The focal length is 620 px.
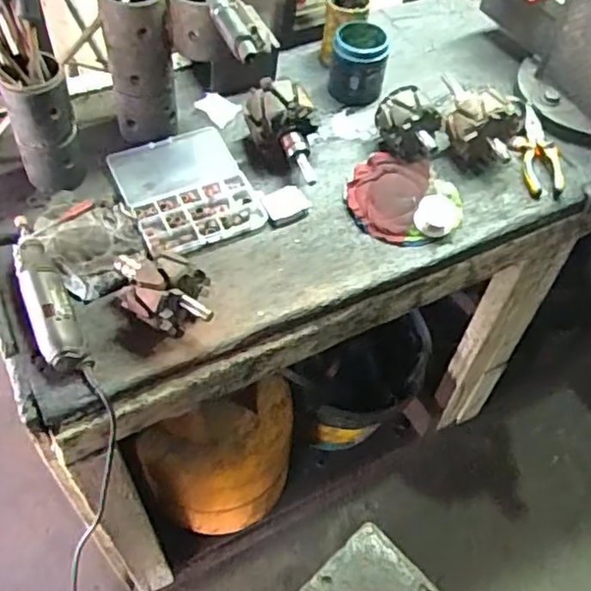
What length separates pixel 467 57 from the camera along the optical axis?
120.6 centimetres

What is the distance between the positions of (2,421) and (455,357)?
1235mm

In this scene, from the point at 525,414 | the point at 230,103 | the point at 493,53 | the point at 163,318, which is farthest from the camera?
the point at 525,414

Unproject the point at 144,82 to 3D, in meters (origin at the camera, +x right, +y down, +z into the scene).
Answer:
(-0.213, -0.301, 0.878)

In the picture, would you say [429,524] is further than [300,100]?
Yes

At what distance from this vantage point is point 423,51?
1.20 metres

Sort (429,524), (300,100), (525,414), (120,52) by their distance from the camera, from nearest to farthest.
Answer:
(120,52) < (300,100) < (429,524) < (525,414)

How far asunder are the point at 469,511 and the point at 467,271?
0.90 metres

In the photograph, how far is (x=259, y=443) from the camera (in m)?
1.08

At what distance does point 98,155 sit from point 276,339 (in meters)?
0.41

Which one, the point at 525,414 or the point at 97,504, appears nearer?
the point at 97,504

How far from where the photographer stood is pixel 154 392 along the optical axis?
29.85 inches

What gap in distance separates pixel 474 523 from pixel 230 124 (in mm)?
1175

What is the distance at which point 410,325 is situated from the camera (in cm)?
131.5

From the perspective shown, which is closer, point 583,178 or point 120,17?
point 120,17

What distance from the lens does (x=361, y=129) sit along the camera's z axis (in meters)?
1.03

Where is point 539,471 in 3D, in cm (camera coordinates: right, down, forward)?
(65.9, 47.5, 168.4)

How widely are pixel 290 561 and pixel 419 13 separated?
1.25 metres

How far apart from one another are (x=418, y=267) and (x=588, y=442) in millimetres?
1159

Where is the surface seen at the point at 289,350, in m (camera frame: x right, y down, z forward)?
(-0.009, 0.075, 0.842)

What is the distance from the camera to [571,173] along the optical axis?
3.360 ft

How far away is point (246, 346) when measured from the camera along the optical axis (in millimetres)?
805

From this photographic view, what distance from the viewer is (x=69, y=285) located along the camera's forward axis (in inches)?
32.03
